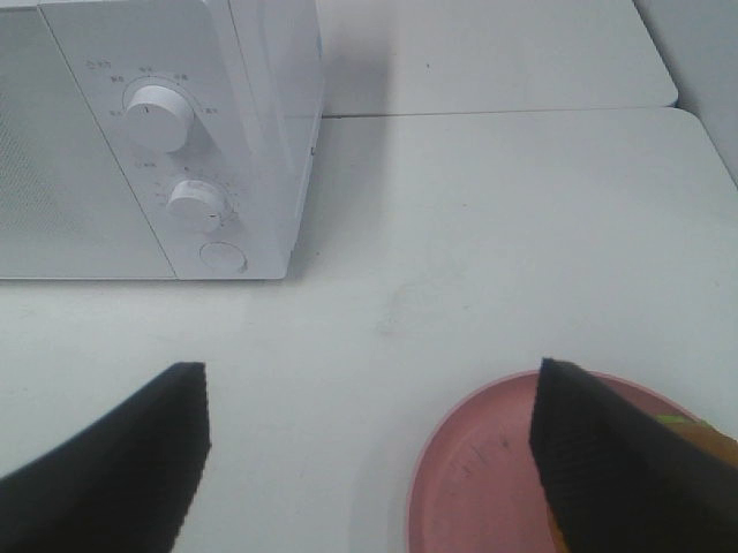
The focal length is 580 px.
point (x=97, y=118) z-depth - 0.364 m
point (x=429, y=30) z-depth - 0.758 m
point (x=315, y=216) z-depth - 0.547 m
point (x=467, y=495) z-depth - 0.365 m
